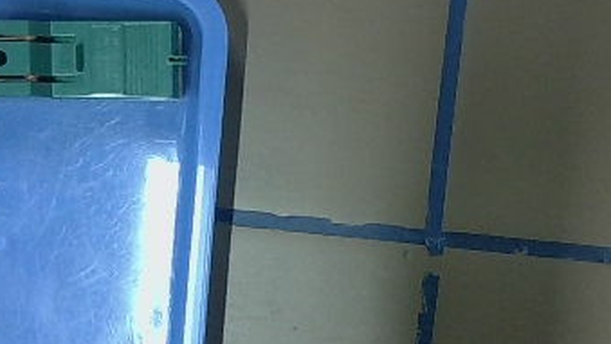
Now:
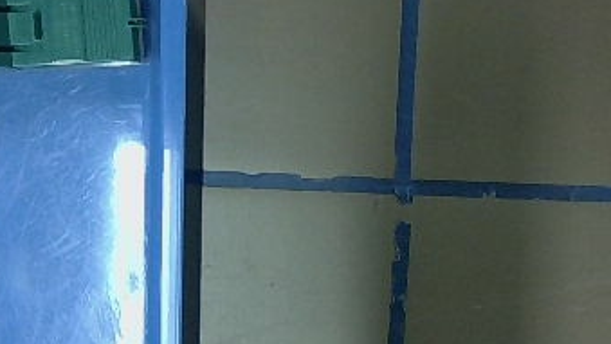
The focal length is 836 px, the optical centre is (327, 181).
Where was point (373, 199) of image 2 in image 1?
[403, 248]
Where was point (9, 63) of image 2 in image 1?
[50, 93]
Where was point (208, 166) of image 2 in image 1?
[238, 205]
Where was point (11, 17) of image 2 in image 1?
[55, 47]
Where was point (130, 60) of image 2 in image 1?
[169, 96]
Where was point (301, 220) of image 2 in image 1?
[329, 266]
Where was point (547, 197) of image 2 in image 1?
[580, 257]
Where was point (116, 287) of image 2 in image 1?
[139, 321]
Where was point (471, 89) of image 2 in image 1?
[509, 143]
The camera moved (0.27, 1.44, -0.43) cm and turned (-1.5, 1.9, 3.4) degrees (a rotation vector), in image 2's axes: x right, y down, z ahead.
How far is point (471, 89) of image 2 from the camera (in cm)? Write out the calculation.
Match in image 1: (509, 143)
Lens distortion: small
Without the rotation = (509, 143) rotated by (1.5, -1.9, -3.4) degrees = (477, 112)
Shift in y = 112 - 89 = 23 px
Pixels from centre = 112 - 181 = -69 px
Depth = (focal length * move down - pixels from centre * move ahead) / shift = (836 * 1.44 - (-69) * (-0.43)) / 23 = (1203.84 - 29.67) / 23 = 1174.17 / 23 = 51.1 cm
